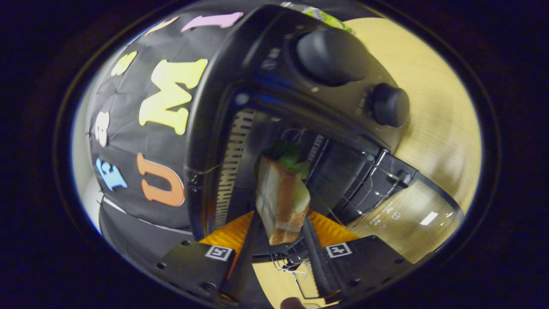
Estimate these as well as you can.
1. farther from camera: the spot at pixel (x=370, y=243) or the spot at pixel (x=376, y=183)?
the spot at pixel (x=376, y=183)
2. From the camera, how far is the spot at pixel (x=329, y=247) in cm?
6.2 centimetres
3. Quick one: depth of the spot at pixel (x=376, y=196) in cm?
14.9 centimetres
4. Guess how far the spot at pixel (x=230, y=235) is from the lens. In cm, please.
8.1 centimetres
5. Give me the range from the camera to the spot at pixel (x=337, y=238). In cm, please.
7.4 centimetres
